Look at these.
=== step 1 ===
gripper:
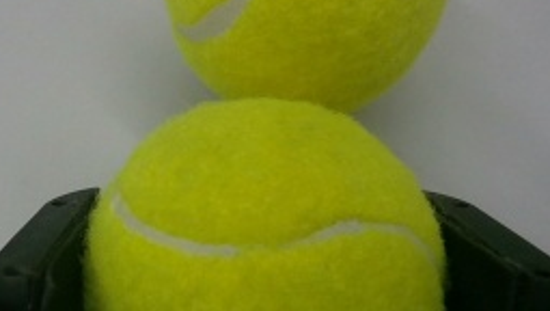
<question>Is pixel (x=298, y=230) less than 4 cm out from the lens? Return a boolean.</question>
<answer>false</answer>
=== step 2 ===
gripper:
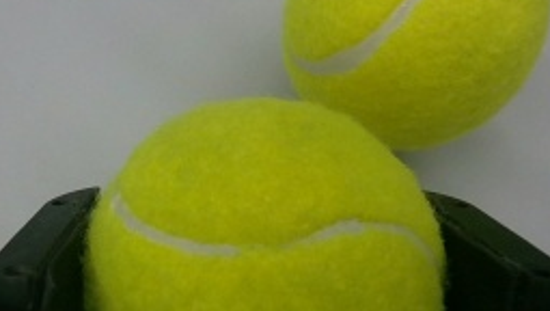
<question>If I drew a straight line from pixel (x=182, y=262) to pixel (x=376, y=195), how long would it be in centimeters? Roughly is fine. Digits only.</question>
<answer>3</answer>
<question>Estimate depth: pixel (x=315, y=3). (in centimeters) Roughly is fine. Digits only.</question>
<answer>12</answer>
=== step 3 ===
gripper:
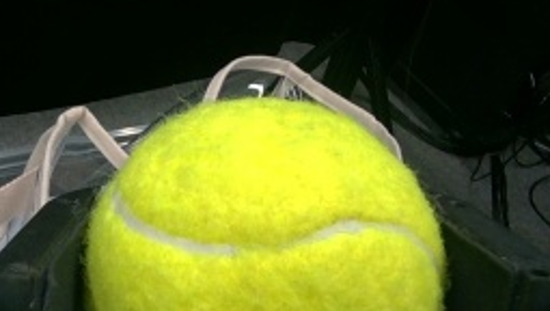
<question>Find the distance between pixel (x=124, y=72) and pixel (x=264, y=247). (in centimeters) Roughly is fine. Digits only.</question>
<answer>137</answer>
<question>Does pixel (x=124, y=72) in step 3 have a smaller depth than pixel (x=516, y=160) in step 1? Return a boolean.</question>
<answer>false</answer>
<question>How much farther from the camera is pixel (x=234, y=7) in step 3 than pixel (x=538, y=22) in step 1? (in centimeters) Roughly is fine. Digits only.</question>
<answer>123</answer>
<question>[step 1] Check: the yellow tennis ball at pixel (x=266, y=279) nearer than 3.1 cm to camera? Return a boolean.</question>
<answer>false</answer>
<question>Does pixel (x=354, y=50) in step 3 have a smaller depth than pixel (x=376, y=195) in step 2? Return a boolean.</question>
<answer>false</answer>
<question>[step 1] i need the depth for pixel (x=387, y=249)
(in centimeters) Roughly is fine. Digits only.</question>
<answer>7</answer>
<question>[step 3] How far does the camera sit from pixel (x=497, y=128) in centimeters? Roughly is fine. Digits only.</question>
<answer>163</answer>
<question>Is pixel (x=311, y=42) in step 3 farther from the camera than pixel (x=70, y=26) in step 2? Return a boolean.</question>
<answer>true</answer>
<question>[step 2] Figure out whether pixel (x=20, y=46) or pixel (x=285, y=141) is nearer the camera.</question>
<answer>pixel (x=285, y=141)</answer>
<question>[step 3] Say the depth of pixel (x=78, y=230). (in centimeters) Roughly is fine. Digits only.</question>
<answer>8</answer>
